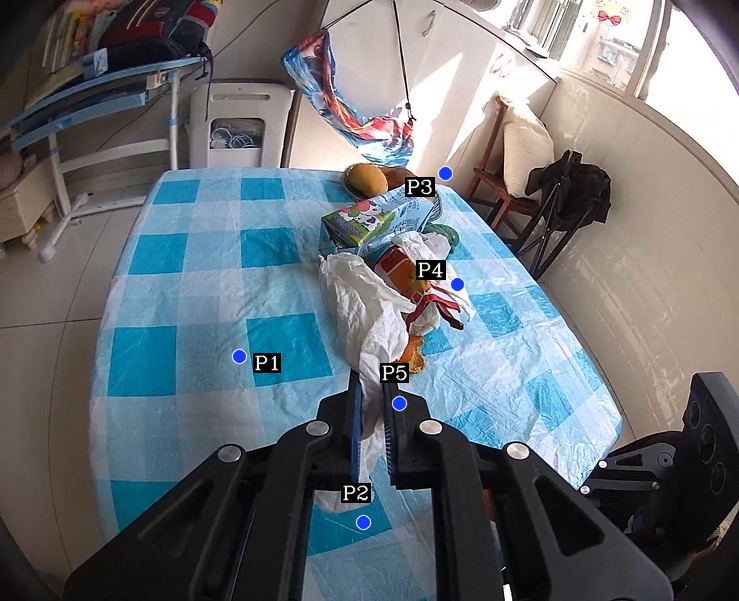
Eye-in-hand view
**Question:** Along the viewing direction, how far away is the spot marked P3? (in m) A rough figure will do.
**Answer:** 1.28m.

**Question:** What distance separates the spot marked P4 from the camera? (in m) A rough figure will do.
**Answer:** 0.22m.

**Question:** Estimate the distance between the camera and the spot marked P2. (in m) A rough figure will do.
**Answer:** 0.13m.

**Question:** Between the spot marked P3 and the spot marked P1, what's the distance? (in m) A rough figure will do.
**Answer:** 1.37m.

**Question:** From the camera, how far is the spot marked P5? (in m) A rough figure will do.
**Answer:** 0.09m.

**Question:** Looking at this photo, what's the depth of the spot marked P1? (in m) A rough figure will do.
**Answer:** 0.18m.

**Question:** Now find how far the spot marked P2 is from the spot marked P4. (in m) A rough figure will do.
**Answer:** 0.19m.

